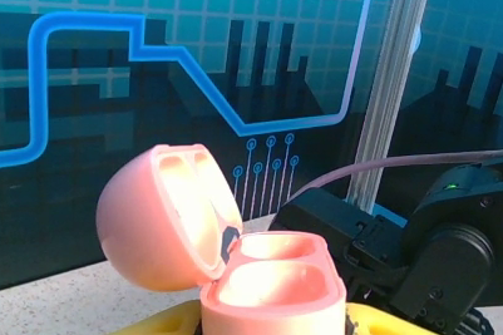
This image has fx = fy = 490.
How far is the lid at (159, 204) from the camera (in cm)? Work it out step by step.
True size ≈ 2.1 cm
Edges: (138, 156), (196, 286)
Apparent size = √((196 - 138)² + (286 - 156)²) = 142 px
Depth = focal length · true size / apparent size = 490 · 2.1 / 142 = 7.2 cm
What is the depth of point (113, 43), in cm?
51.1
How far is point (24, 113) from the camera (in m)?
0.479
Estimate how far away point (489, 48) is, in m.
0.699
